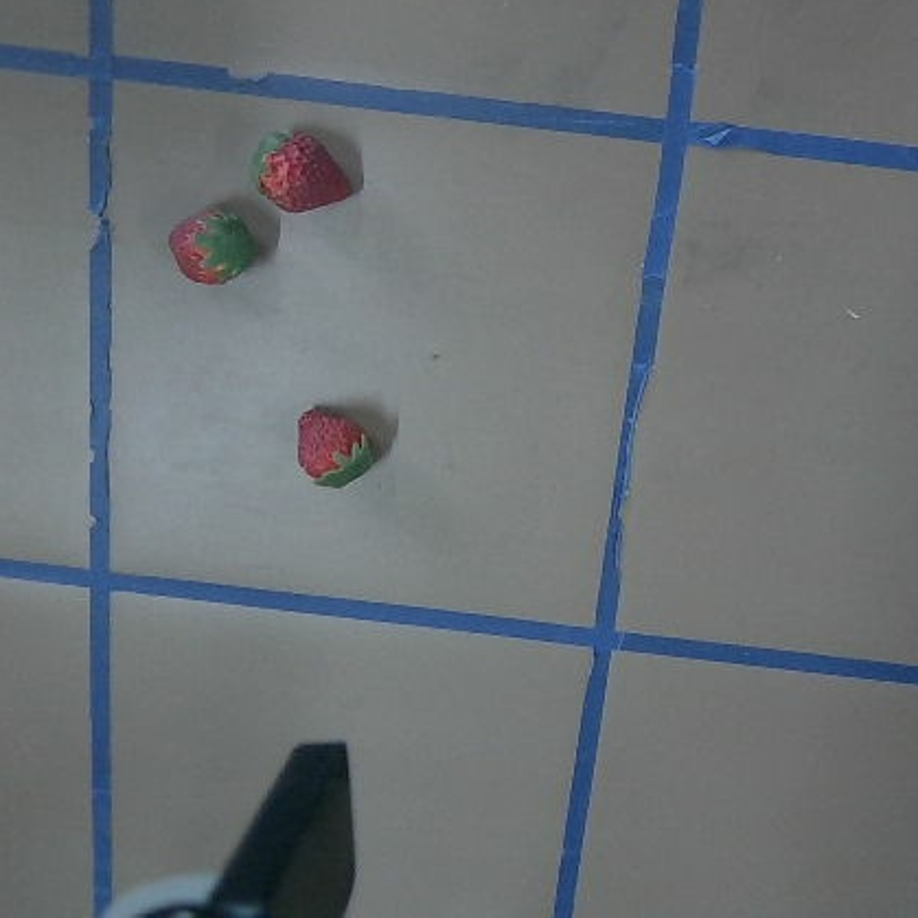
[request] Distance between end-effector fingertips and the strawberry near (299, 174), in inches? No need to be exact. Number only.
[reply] 12
